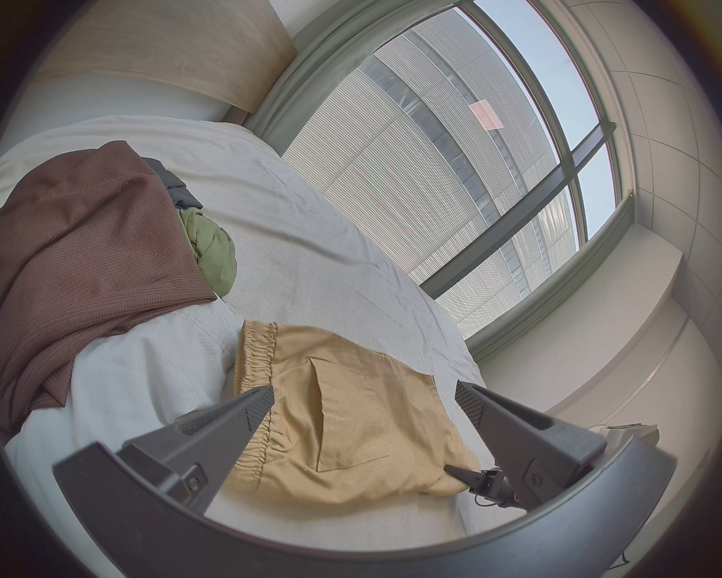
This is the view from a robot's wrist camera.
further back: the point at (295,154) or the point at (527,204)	The point at (527,204)
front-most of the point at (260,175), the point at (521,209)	The point at (260,175)
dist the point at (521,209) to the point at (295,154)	156 cm
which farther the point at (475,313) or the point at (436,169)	The point at (475,313)
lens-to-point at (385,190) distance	109 cm
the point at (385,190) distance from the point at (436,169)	35 cm
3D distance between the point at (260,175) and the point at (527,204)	167 cm
